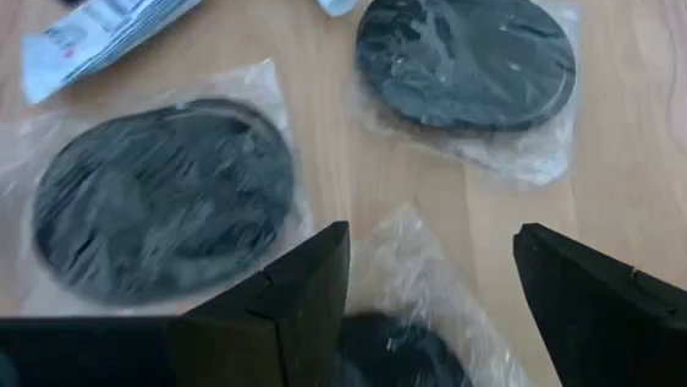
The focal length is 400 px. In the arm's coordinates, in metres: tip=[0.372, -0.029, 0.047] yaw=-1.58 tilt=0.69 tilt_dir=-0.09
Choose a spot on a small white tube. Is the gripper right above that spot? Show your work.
Small white tube: pixel (126, 14)
Going straight down, the gripper lands at: (413, 258)
Error right in the image ≈ -0.114 m
Error up in the image ≈ 0.089 m
Image right, in the arm's axes = (cos(yaw), sin(yaw)) = (cos(-1.58), sin(-1.58)) = (-0.009, -1.000)
Image up, in the arm's axes = (-sin(yaw), cos(yaw)) = (1.000, -0.009)
Move = error right · image right + error up · image up = -0.114 · (-0.009, -1.000) + 0.089 · (1.000, -0.009) = (0.090, 0.113) m
New position = tip + move = (0.372, -0.029) + (0.090, 0.113) = (0.462, 0.084) m
Distance to move = √(0.090² + 0.113²) = 0.144 m
Lined up (within 0.02 m)? 0.144 ≥ 0.02, so no
